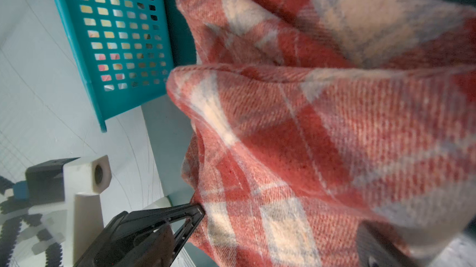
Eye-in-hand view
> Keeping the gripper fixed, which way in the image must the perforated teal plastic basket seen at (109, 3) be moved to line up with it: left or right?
right
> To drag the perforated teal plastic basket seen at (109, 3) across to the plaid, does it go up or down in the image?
down
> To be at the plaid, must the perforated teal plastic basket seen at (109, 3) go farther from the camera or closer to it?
closer
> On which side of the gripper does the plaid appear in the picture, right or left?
right
